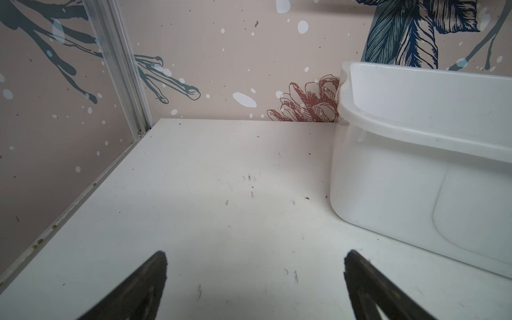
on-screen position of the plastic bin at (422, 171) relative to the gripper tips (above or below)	Above
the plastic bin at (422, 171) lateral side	Right
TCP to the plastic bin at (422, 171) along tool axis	2.8 in
